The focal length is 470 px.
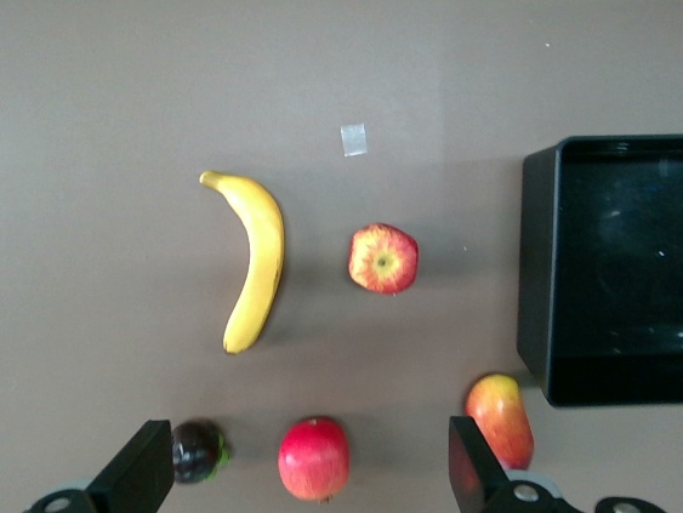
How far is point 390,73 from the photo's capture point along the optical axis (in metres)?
0.469

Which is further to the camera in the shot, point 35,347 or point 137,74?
point 35,347

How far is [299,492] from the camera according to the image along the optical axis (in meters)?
0.476

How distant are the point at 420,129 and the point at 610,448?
424 millimetres

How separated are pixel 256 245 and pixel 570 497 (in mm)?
466

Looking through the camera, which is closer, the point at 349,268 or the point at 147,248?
the point at 349,268

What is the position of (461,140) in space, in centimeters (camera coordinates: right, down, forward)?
(12.3, -12.0, 48.0)

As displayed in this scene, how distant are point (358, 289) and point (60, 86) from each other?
14.53 inches

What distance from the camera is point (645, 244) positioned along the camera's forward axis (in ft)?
1.630

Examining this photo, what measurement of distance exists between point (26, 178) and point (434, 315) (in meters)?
0.455

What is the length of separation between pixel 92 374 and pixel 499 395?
442 millimetres

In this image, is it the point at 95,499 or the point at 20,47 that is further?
the point at 20,47

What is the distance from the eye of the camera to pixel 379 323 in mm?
512

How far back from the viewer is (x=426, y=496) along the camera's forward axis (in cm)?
54.7

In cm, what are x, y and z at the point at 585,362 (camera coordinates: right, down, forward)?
(26.5, 11.5, 50.7)

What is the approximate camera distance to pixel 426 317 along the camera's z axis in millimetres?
511

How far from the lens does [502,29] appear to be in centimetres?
46.2

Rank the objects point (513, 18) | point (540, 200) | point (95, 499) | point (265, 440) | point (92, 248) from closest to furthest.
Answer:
1. point (95, 499)
2. point (540, 200)
3. point (513, 18)
4. point (92, 248)
5. point (265, 440)

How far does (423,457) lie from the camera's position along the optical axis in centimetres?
53.9

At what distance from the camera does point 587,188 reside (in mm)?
487

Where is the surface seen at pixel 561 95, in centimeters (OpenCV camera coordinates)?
(22.4, -16.4, 47.3)

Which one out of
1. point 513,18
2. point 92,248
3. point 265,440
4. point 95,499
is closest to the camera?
point 95,499

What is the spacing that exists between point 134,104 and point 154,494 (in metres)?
0.434
